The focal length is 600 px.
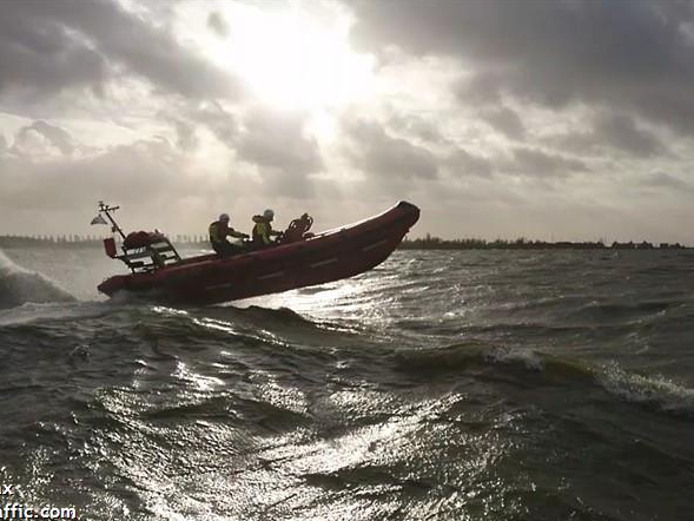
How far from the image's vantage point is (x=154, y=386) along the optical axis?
5.60 metres

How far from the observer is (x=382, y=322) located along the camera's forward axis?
36.8ft

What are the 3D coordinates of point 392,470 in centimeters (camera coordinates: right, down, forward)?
(30, 135, 387)

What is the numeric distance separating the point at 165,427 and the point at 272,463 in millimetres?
1037

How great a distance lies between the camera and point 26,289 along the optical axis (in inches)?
529

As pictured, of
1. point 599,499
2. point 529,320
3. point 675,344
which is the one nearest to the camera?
point 599,499

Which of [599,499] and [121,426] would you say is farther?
[121,426]

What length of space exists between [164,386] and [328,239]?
7.55 metres

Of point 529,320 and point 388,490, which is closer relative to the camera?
point 388,490

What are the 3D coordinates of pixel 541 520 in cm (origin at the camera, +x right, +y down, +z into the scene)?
(107, 143, 326)

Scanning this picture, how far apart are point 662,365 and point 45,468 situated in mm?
6682

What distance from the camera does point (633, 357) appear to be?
25.3 ft

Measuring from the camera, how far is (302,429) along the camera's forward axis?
4680 millimetres

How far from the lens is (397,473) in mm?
3838

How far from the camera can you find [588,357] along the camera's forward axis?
7679 mm

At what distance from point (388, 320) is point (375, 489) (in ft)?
26.2

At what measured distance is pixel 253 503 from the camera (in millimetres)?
3407

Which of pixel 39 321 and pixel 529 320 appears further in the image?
pixel 529 320

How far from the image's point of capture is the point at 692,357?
7591 mm

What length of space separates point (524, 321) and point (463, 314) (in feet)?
4.96

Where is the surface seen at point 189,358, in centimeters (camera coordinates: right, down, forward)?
(-174, 109, 677)

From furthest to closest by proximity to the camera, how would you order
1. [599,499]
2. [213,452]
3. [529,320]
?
[529,320]
[213,452]
[599,499]

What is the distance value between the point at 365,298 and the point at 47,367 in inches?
393
